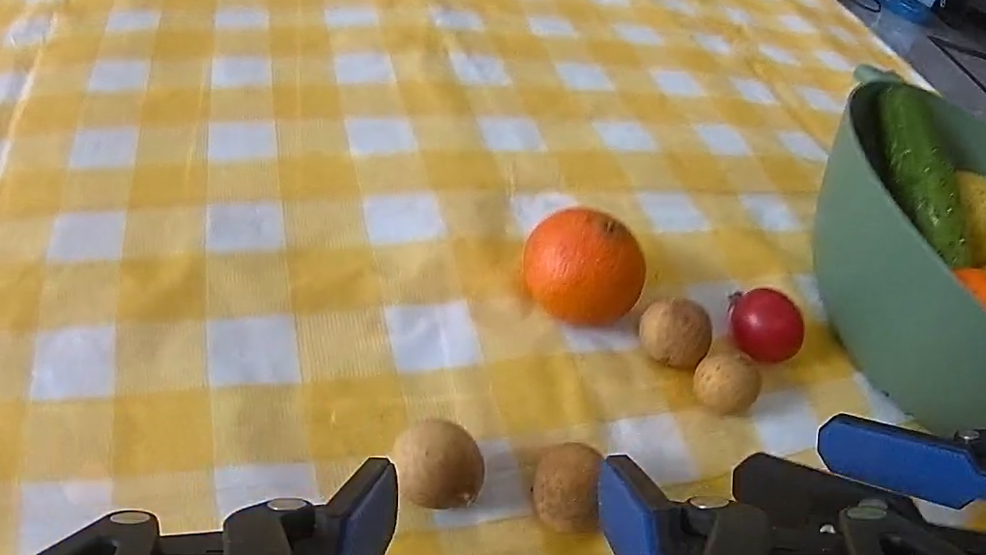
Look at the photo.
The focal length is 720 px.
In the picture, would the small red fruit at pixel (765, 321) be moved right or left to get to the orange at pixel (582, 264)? left
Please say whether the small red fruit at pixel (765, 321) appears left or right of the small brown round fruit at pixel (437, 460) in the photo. right
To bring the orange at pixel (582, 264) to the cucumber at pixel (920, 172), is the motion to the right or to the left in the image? right
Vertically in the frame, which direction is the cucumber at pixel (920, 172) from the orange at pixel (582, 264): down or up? up
